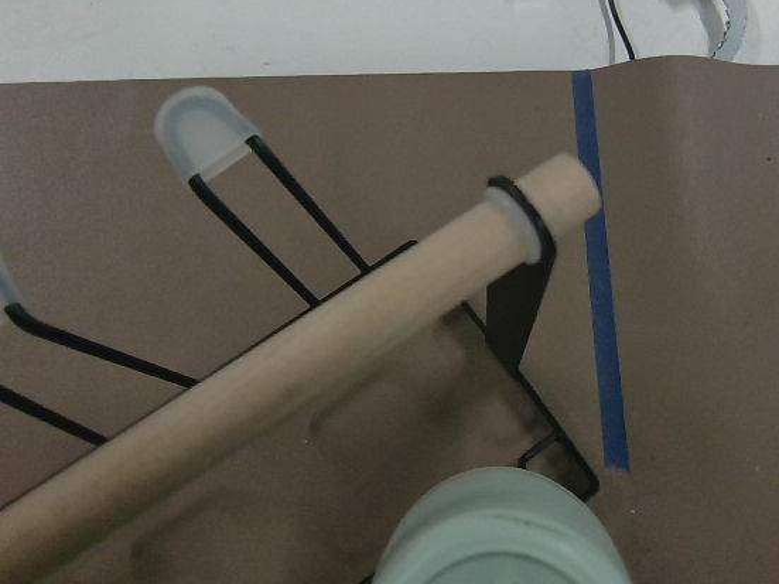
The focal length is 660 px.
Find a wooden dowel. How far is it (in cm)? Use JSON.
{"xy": [325, 351], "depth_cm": 11.6}
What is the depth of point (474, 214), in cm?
12.5
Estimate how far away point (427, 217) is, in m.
0.314
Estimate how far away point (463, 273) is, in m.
0.121
